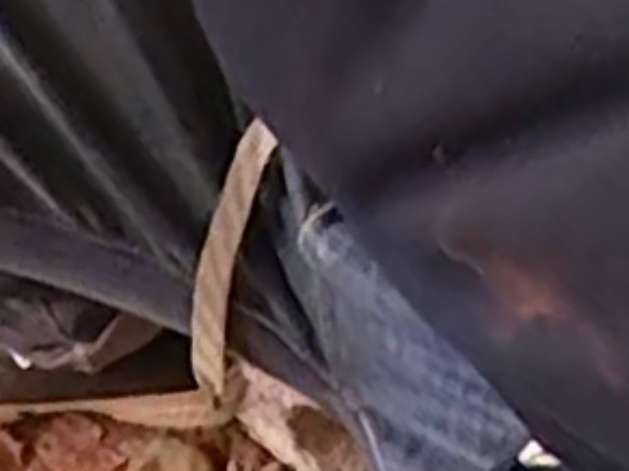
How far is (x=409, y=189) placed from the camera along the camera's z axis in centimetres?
26.7

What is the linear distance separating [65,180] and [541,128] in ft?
0.731

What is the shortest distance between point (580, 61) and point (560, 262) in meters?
0.035

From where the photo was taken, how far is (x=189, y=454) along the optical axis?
688mm

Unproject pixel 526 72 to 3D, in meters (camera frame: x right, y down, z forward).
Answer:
(0.038, -0.030, 0.243)

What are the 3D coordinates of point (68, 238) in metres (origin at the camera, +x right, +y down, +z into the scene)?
(-0.085, 0.001, 0.442)

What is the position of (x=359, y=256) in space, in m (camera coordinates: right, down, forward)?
(0.012, 0.006, 0.364)

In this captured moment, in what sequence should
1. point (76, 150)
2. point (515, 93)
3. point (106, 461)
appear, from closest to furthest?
1. point (515, 93)
2. point (76, 150)
3. point (106, 461)

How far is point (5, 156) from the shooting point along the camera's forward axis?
16.58 inches

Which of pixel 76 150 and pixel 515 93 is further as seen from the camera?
pixel 76 150

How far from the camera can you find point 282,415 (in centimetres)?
63.4

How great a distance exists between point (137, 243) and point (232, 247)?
0.148 feet

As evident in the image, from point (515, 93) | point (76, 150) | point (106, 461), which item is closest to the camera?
point (515, 93)

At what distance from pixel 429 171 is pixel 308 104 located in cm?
3.0

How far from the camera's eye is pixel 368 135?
26.9 cm

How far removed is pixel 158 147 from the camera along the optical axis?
1.401 feet

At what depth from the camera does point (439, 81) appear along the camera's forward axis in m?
0.255

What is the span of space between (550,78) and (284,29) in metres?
0.059

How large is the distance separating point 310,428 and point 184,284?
9.43 inches

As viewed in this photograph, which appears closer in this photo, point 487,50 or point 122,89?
point 487,50

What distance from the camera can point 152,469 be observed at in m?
0.679

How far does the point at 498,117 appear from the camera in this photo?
0.250 m

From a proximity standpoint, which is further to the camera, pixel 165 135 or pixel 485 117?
pixel 165 135
